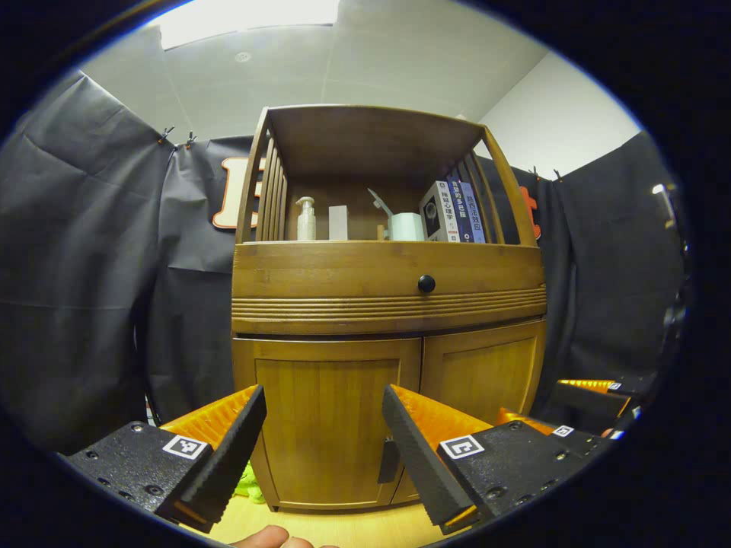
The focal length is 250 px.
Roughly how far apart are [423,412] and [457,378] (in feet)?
0.869

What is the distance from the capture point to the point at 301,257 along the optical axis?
0.313 m

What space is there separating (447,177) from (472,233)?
0.658ft

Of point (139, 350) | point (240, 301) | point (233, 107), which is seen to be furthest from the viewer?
point (233, 107)

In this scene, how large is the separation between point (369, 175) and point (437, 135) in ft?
0.933

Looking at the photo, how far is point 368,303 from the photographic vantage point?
31.3cm

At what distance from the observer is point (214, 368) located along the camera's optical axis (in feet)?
1.809

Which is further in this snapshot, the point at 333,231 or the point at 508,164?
the point at 333,231

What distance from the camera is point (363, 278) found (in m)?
0.319

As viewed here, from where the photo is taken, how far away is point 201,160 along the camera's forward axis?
2.288 feet

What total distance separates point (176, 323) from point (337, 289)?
55.2 centimetres

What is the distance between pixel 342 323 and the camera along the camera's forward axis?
0.996 ft

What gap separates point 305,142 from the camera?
0.567m

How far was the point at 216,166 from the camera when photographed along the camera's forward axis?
2.342ft

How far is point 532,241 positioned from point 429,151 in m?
0.424

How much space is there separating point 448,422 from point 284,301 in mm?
255

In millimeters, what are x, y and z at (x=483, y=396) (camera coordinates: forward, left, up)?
(329, -210, -230)

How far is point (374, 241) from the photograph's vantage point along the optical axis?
33.2cm

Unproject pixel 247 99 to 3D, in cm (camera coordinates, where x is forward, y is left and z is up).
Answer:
(103.1, 68.1, 128.5)

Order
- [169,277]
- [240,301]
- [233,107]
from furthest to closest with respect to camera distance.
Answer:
[233,107] > [169,277] > [240,301]

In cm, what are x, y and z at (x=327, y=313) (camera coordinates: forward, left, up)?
(30.3, 4.8, -5.8)

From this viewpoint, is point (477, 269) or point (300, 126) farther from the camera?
point (300, 126)
